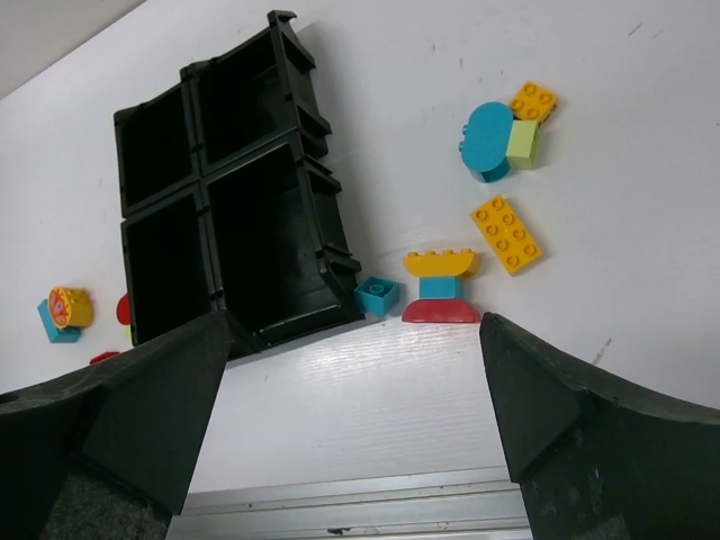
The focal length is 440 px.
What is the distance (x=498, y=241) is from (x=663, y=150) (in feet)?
0.48

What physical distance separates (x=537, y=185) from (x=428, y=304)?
14.2cm

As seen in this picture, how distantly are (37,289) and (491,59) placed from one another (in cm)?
70.8

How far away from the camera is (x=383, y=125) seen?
45.7 centimetres

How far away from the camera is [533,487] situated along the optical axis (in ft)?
0.34

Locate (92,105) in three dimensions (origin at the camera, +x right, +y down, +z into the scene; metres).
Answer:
(-0.431, -0.251, 0.679)

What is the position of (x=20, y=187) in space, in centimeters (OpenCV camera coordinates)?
(-58.3, -13.3, 72.9)

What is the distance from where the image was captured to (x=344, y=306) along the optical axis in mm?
392

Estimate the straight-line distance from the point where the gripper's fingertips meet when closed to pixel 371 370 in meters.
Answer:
0.29

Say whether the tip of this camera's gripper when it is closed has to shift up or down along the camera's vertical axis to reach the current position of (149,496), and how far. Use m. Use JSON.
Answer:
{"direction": "down", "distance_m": 0.033}

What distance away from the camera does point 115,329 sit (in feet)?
1.90

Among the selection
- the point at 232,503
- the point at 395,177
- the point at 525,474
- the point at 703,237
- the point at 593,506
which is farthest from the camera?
the point at 232,503

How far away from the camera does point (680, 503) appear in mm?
58

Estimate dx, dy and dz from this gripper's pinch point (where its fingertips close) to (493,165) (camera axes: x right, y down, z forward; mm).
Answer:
(110, -104, 222)

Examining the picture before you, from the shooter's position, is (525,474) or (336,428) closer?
(525,474)

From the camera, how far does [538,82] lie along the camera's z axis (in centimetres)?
39.7

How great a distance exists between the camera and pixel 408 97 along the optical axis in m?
0.45

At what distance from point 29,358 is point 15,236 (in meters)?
0.21

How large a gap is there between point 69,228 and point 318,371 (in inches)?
18.85

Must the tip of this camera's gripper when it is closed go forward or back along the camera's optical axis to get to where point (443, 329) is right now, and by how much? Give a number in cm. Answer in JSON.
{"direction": "forward", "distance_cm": 25.1}

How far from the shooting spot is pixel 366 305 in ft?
1.32

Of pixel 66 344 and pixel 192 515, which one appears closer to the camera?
pixel 192 515

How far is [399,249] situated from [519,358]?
0.32 meters

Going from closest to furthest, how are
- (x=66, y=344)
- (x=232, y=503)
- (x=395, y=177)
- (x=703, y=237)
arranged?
(x=703, y=237), (x=395, y=177), (x=232, y=503), (x=66, y=344)

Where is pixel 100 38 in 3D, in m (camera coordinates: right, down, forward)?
(-0.432, -0.366, 0.700)

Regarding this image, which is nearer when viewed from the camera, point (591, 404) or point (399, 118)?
point (591, 404)

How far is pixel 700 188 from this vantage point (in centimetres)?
33.4
